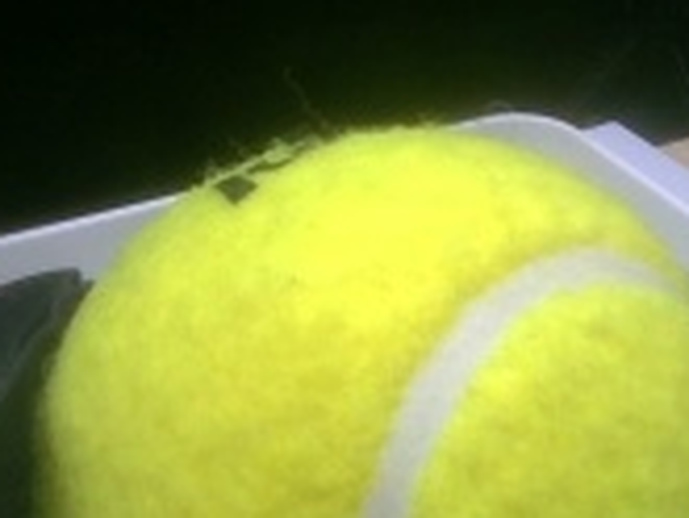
(1) Seen from the camera, which is farther off, pixel (373, 60) or the ball at (390, 457)?
(1) pixel (373, 60)
(2) the ball at (390, 457)
Solution: (1) pixel (373, 60)
(2) Would you say pixel (503, 315) or pixel (569, 77) is farther from the camera?
(1) pixel (569, 77)
(2) pixel (503, 315)
Solution: (1) pixel (569, 77)
(3) Is pixel (499, 127) or is pixel (77, 18) the farther one from the camera?
(1) pixel (77, 18)
(2) pixel (499, 127)
Solution: (1) pixel (77, 18)
(4) What's the range from the camera to pixel (39, 490)?
(1) 14.5 centimetres
(2) 7.5 centimetres
(3) 2.0 centimetres
(4) 3.9 centimetres
Solution: (2) 7.5 centimetres
(5) i need the depth for pixel (482, 415)
(1) 2.9 centimetres
(2) 6.2 centimetres
(3) 13.5 centimetres
(4) 1.3 centimetres
Solution: (2) 6.2 centimetres
(6) Give me the direct distance from the ball at (390, 457) to pixel (39, 490).
(1) 2.0 centimetres
(2) 0.8 centimetres
(3) 1.2 centimetres
(4) 3.2 centimetres
Solution: (4) 3.2 centimetres
